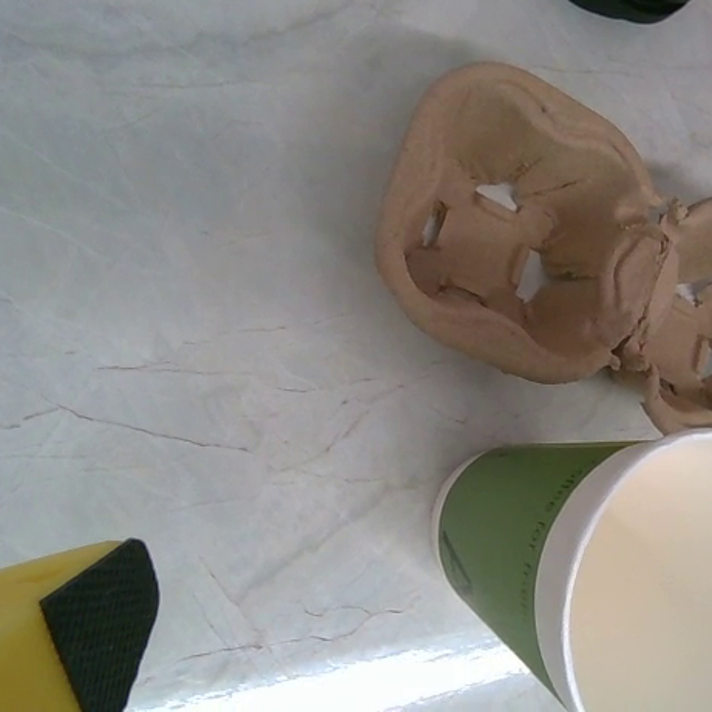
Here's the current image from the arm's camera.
Prompt: does the tool need to go right to center on the carrier
(Y/N)
Response: Y

Prompt: Can you tell how far the carrier is from the camera?
Response: approx. 24 cm

